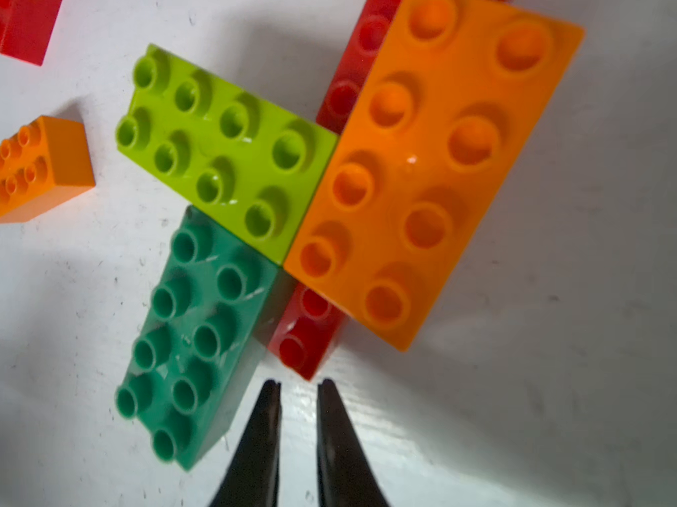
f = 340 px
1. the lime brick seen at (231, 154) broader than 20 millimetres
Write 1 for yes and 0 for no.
1
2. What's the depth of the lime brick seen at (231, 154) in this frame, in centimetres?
About 8.5 centimetres.
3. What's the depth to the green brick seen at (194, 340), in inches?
Its depth is about 3.4 inches.
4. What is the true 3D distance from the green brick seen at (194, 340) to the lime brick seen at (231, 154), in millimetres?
Roughly 45 millimetres in a straight line.
